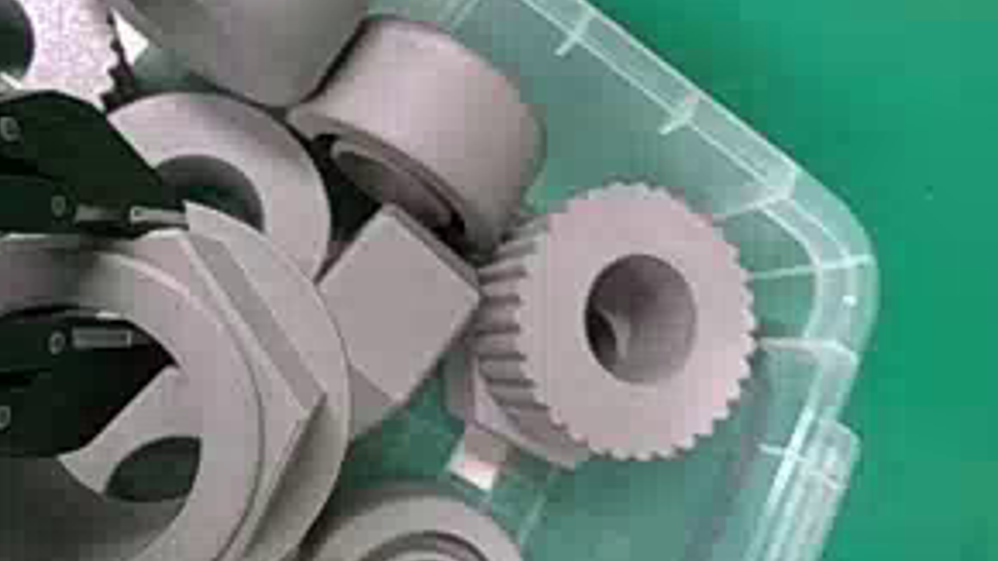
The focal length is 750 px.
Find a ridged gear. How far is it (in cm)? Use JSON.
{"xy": [614, 325], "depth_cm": 33.4}
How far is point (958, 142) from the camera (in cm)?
49.8
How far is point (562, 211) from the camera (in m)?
0.279
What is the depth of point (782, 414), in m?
0.272
